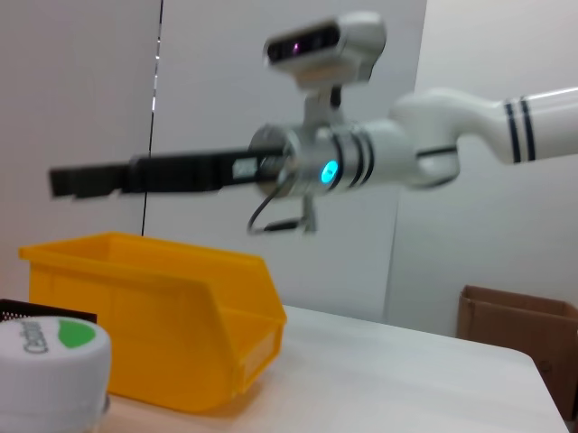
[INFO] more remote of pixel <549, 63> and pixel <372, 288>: Pixel <549, 63>.
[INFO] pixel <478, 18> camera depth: 248.5 cm.
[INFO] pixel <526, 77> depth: 247.2 cm.
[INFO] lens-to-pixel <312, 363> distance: 62.4 cm.
